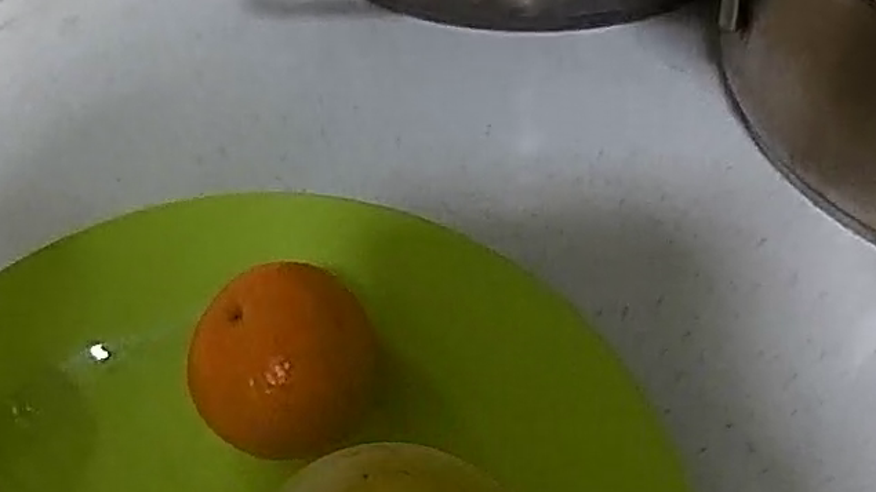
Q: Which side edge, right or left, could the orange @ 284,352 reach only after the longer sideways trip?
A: right
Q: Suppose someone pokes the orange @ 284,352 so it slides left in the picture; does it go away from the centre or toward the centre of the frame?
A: away from the centre
